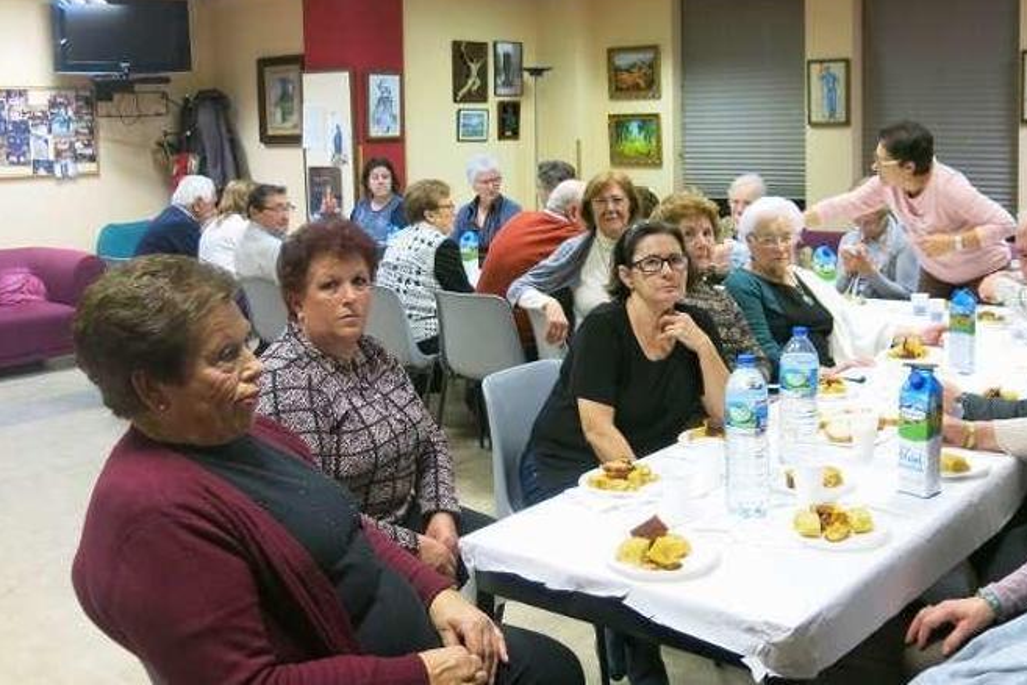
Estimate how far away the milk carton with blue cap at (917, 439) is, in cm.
251.8
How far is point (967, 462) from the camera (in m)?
2.69
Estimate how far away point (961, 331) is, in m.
3.81
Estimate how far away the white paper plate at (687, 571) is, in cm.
213.1
